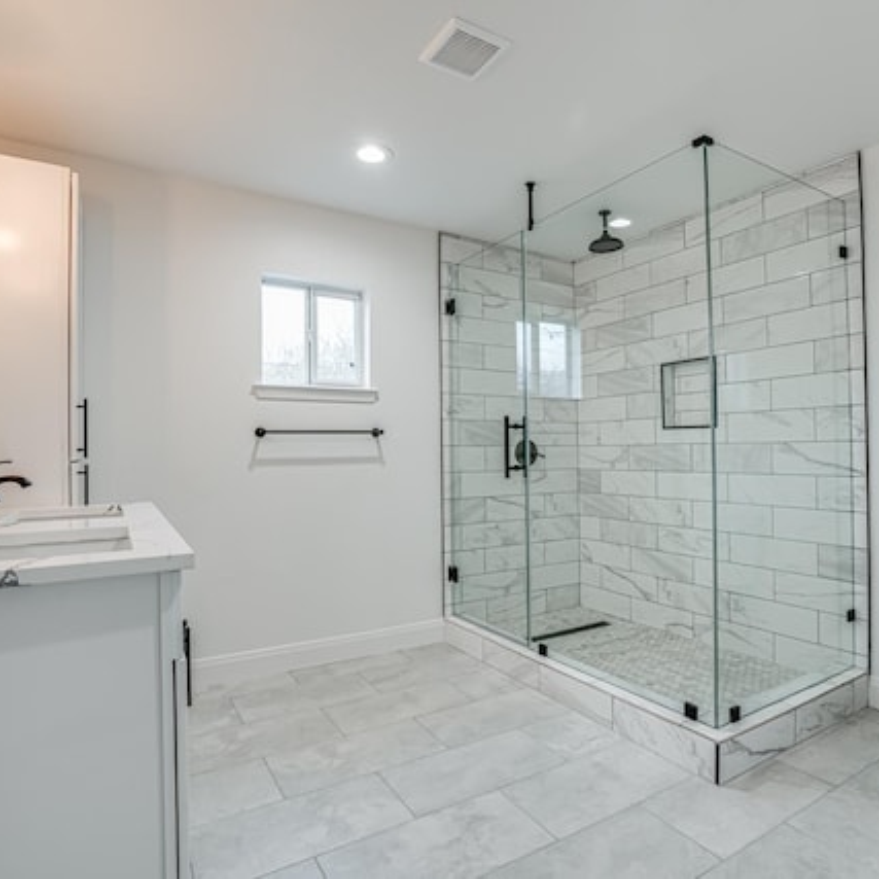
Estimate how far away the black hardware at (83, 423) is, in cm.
247.2
